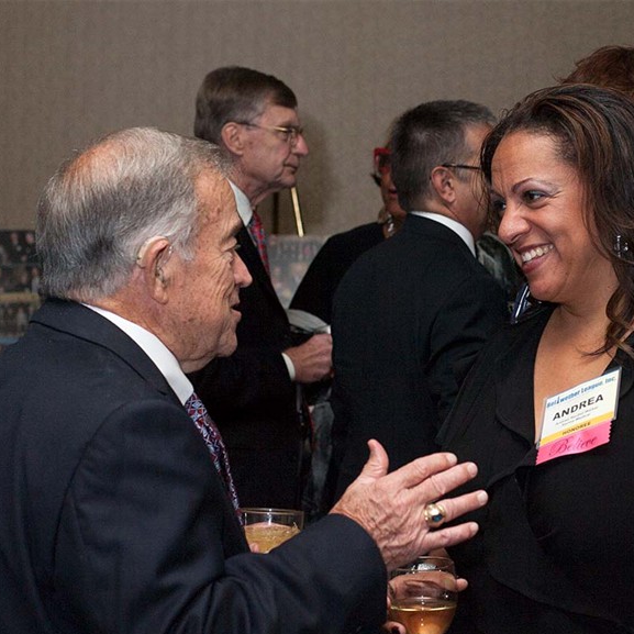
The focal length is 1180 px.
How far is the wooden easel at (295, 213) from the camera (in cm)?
559.4
